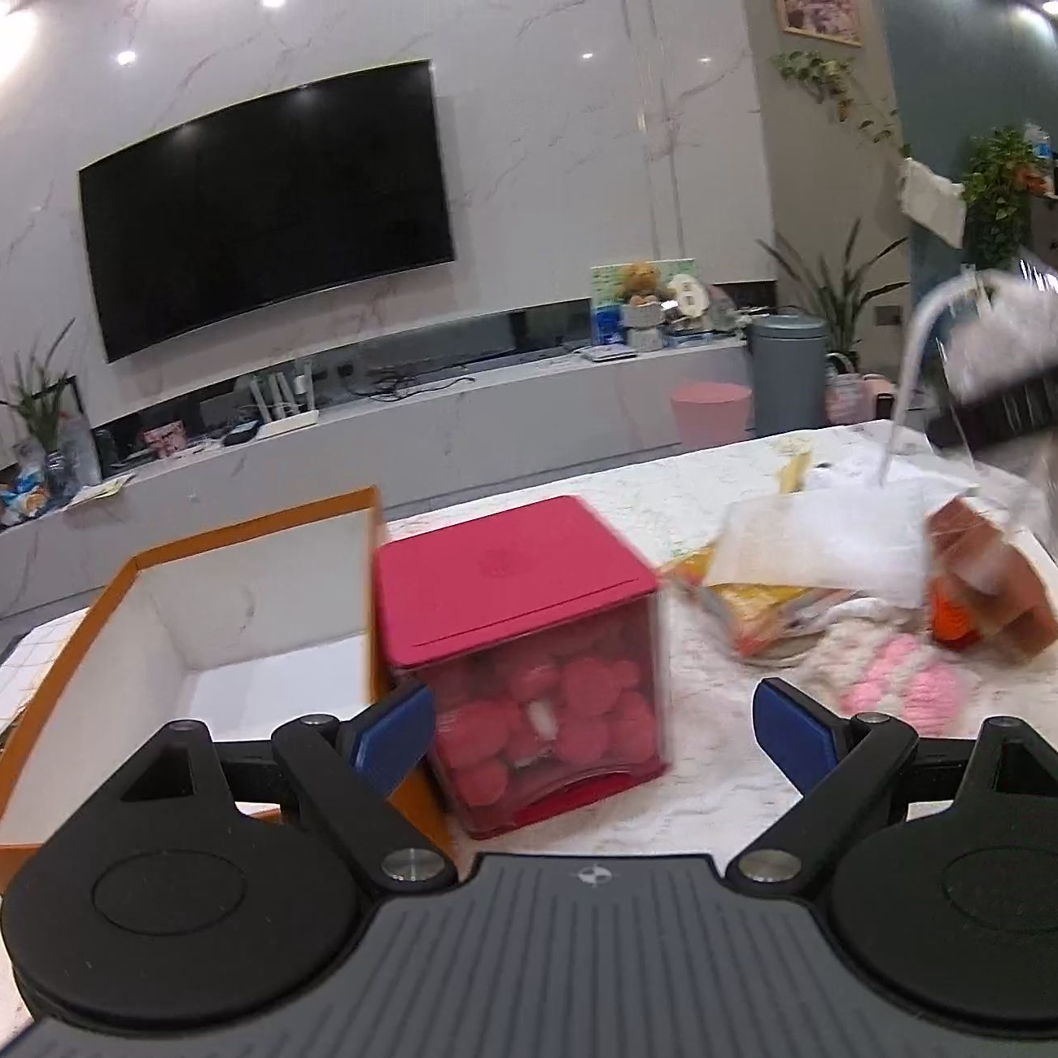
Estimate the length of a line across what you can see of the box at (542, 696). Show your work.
Actual size ≈ 16.5 cm
Endpoints: (494, 515), (572, 807)
Size in the image = √((572 - 494)² + (807 - 515)²) = 302 px
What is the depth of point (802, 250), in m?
2.02
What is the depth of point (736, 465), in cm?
68.2
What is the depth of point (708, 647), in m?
0.40
